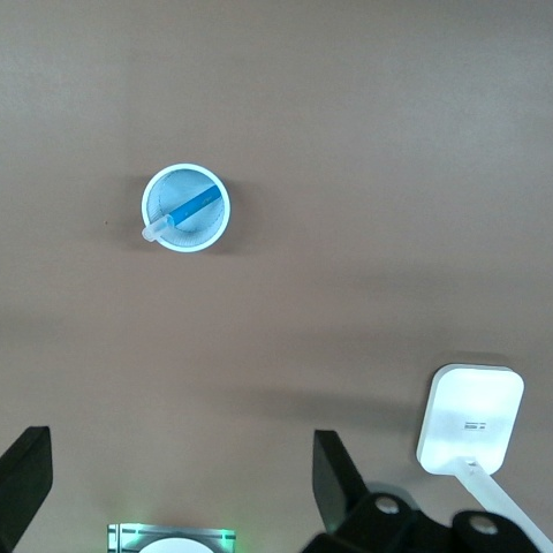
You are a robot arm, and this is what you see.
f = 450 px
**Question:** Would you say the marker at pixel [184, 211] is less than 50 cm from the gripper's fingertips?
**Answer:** yes

